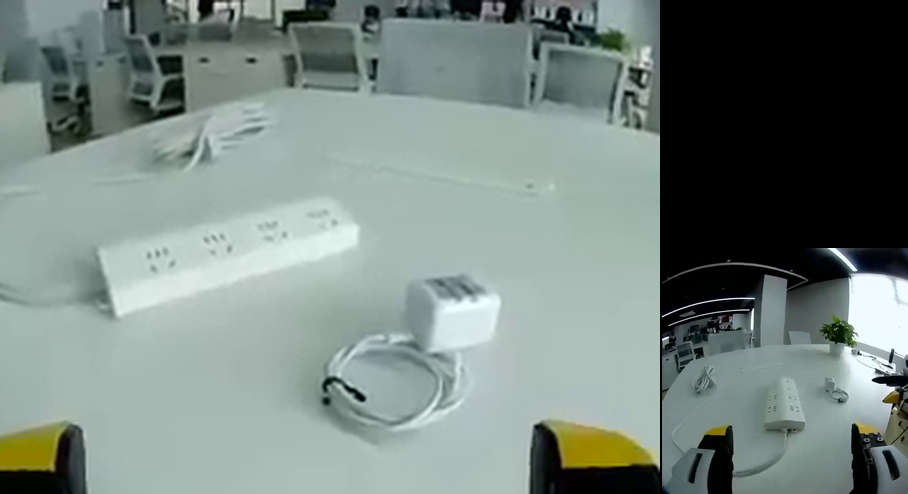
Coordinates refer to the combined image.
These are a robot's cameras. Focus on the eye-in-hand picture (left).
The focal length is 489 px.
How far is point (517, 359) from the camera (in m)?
0.266
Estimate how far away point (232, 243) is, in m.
0.361
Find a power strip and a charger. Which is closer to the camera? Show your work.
Power strip: pixel (228, 252), depth: about 35.3 cm
Charger: pixel (453, 309), depth: about 25.8 cm
Comparison: 25.8 < 35.3
Answer: charger
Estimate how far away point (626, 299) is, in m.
0.314
